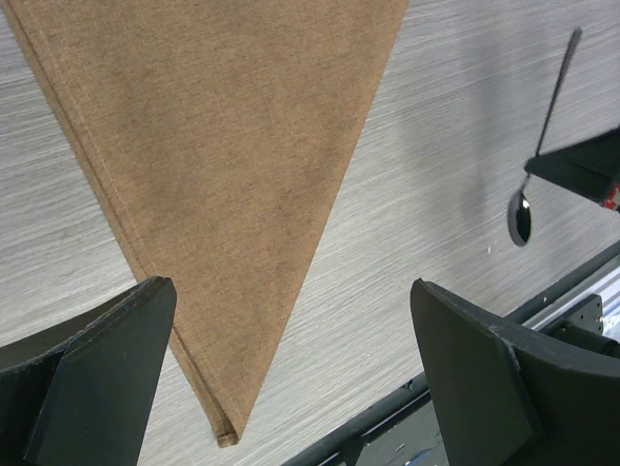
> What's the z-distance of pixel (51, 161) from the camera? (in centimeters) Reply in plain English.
The camera is separated from pixel (51, 161) by 26.9 cm.
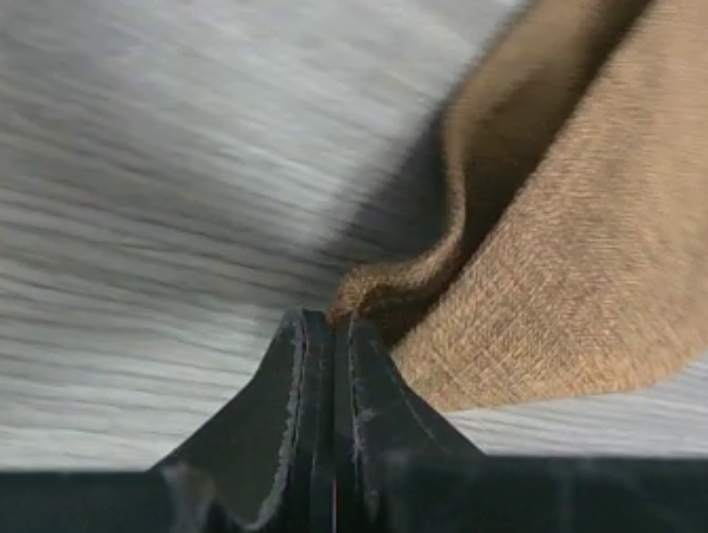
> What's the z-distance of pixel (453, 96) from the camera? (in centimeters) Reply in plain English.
The camera is separated from pixel (453, 96) by 15.9 cm.
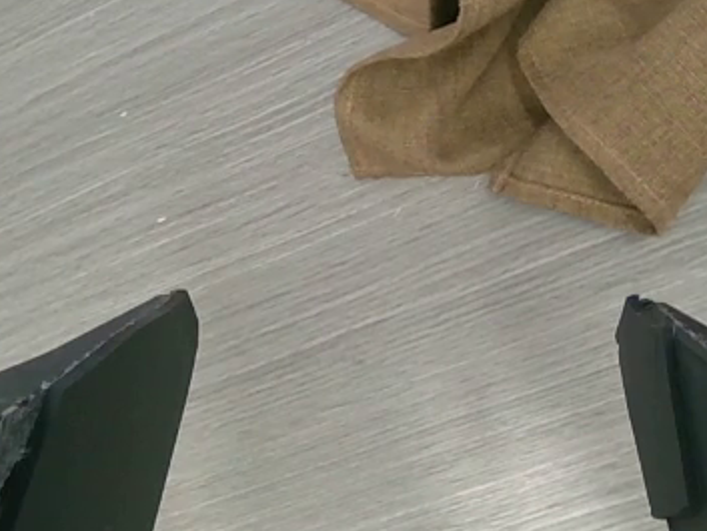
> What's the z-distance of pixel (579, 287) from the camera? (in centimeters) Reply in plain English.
The camera is separated from pixel (579, 287) by 33.6 cm.
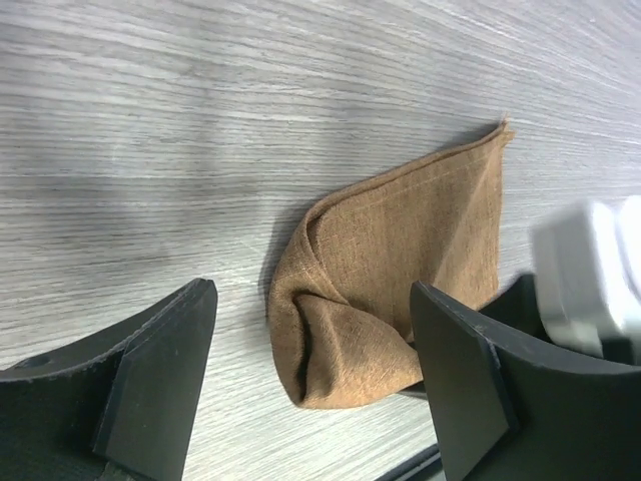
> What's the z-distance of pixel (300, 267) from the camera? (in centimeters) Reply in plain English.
The camera is separated from pixel (300, 267) by 19.7 cm.
